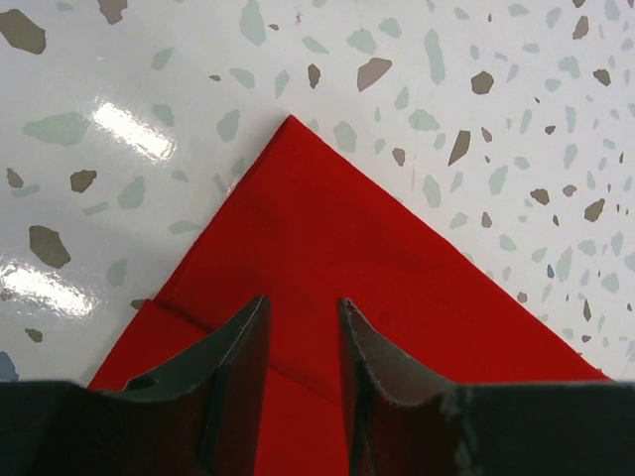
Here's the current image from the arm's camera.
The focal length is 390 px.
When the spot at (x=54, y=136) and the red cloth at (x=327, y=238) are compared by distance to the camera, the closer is the spot at (x=54, y=136).
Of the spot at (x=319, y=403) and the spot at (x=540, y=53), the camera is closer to the spot at (x=319, y=403).
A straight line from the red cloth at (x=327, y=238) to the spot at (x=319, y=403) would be 9.4 centimeters long.
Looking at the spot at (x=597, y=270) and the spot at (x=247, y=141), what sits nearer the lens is the spot at (x=247, y=141).
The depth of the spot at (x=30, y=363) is 17.2 centimeters.
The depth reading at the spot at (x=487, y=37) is 24.8 centimeters.
